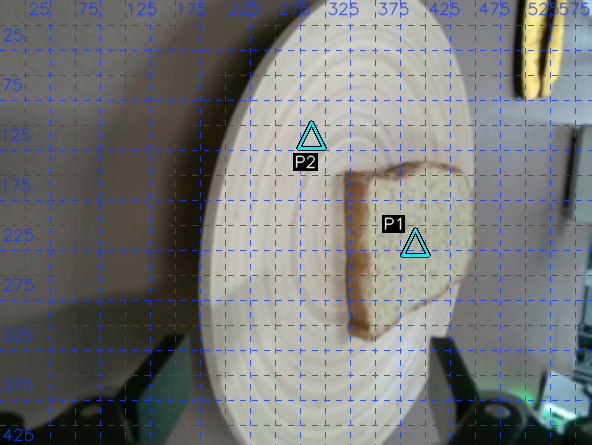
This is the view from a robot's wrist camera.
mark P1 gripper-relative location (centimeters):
right: 6.8, up: 0.6, forward: 19.9
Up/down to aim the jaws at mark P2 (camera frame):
up
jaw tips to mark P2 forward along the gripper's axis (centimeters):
12.0
